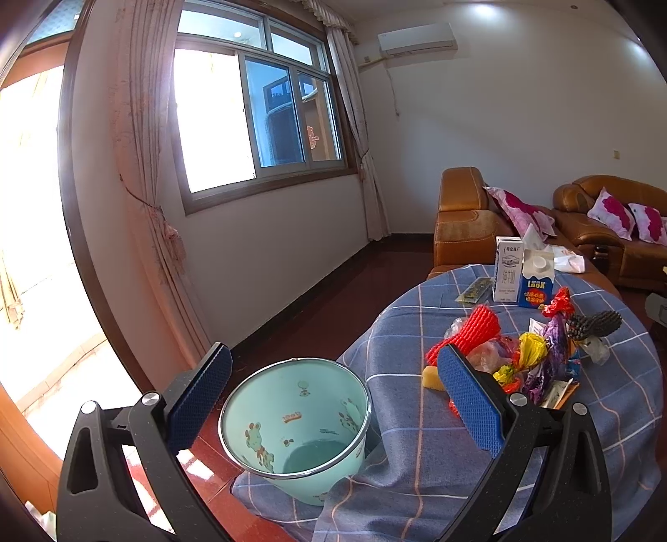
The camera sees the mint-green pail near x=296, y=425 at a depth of 45.2 centimeters.
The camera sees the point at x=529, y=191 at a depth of 194.6 centimeters.
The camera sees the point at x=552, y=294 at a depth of 41.7 centimeters.
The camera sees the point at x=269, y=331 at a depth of 157.5 centimeters.
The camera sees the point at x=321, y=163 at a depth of 204.8 centimeters.
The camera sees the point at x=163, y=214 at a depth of 85.2 centimeters.
